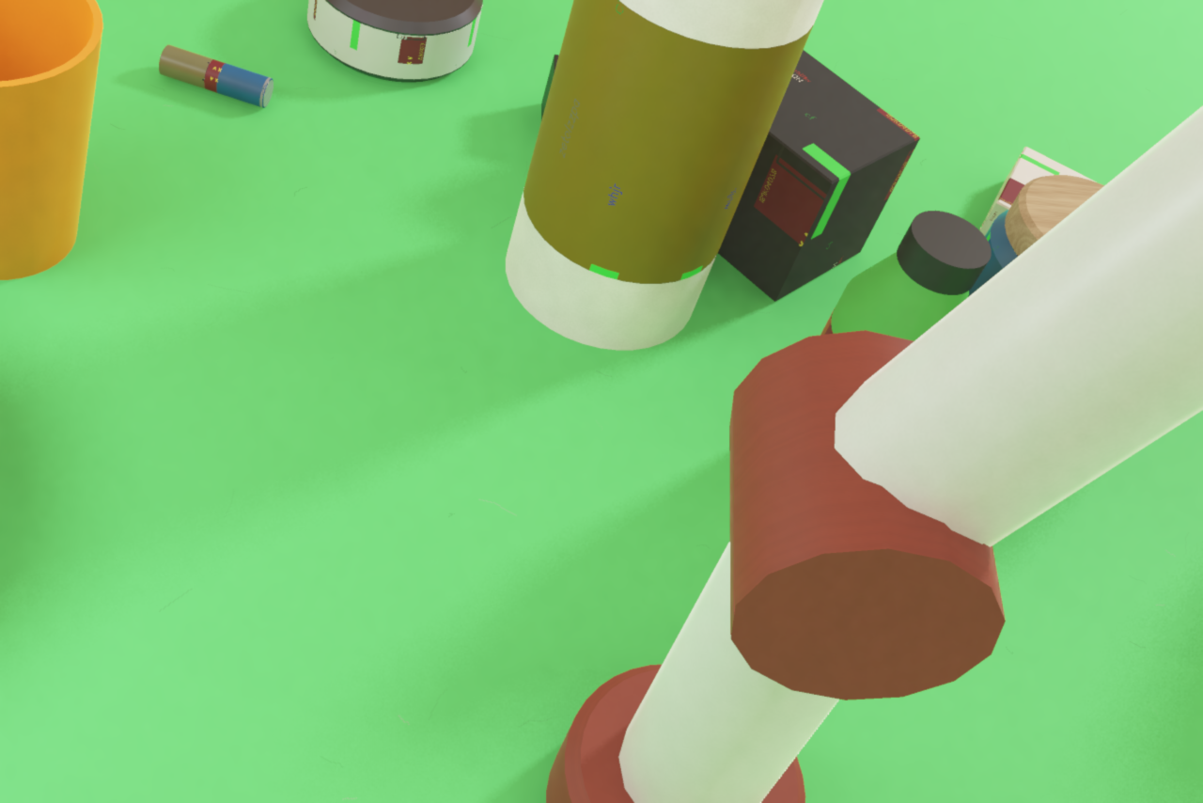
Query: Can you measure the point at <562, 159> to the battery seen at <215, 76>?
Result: 19.3cm
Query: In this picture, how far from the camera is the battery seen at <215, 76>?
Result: 60.9cm
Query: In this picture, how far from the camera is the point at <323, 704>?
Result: 43.0cm
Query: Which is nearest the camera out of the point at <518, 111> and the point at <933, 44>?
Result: the point at <518, 111>
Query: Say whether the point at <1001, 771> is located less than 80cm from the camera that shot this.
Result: yes
